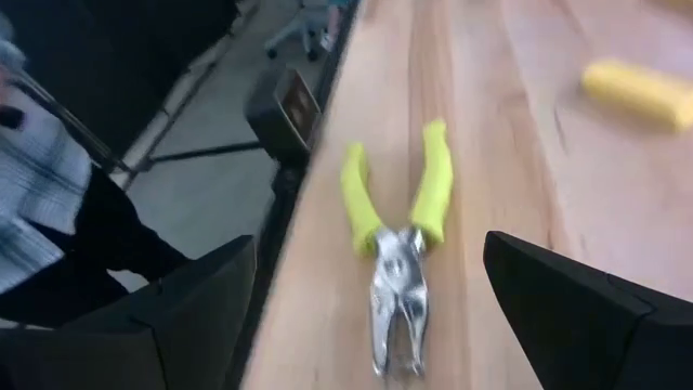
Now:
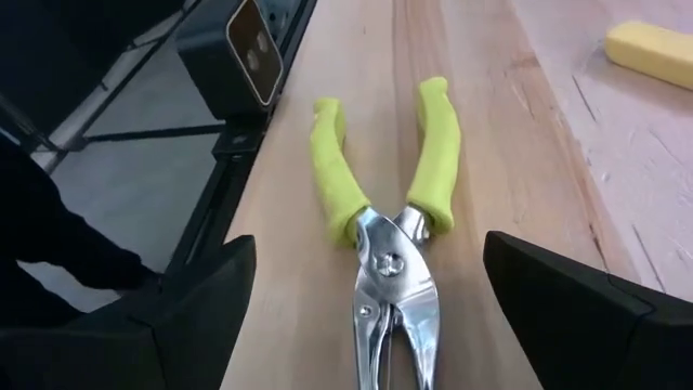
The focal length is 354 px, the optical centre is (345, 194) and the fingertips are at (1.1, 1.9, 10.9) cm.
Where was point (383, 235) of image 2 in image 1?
[392, 248]
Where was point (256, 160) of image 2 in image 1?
[301, 192]
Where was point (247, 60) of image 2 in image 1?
[293, 116]
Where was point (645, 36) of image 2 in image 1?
[613, 74]
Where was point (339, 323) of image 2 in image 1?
[361, 314]
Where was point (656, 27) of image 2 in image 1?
[624, 65]
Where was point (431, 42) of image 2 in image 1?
[440, 85]
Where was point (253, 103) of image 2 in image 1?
[300, 149]
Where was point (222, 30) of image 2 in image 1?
[276, 101]
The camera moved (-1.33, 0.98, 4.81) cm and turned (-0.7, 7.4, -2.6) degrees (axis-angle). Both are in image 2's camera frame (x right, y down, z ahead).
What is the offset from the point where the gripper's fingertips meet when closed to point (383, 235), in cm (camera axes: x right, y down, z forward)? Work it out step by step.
In image 1: (392, 248)
Lens distortion: small
With the camera's turn undone = (392, 248) rotated by (0.7, -7.4, 2.6) degrees = (344, 244)
Shift in x = 344 - 383 = -39 px
Pixels from centre = 344 - 345 = -1 px
Depth = (focal length · move right - pixels from centre · move ahead) / shift = (354 · (-1.33) - (-1) · 4.81) / (-39) = (-470.82 - (-4.81)) / (-39) = -466.01 / (-39) = 11.9 cm
Right of the camera = (x - centre x) · depth / focal length = (383 - 345) · 11.9 / 354 = 1.3 cm
Down from the camera = (y - centre y) · depth / focal length = (235 - 194) · 11.9 / 354 = 1.4 cm
From the fingertips = (right, down, depth) - fingertips = (1.3, 1.4, 11.9) - (1.1, 1.9, 10.9) = (0.2, -0.5, 1.0) cm
Between the fingers? maybe
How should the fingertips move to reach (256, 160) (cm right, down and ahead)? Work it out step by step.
In image 1: (301, 192)
Lens distortion: small
With the camera's turn undone = (301, 192) rotated by (0.7, -7.4, 2.6) degrees = (254, 184)
Shift in y = 184 - 160 = 24 px
Pixels from centre = 184 - 194 = -10 px
Depth = (focal length · move down - pixels from centre · move ahead) / shift = (354 · 0.98 - (-10) · 4.81) / 24 = (346.92 - (-48.1)) / 24 = 395.02 / 24 = 16.5 cm
Right of the camera = (x - centre x) · depth / focal length = (256 - 345) · 16.5 / 354 = -4.1 cm
Down from the camera = (y - centre y) · depth / focal length = (160 - 194) · 16.5 / 354 = -1.6 cm
From the fingertips = (right, down, depth) - fingertips = (-4.1, -1.6, 16.5) - (1.1, 1.9, 10.9) = (-5.2, -3.5, 5.6) cm
Between the fingers? no
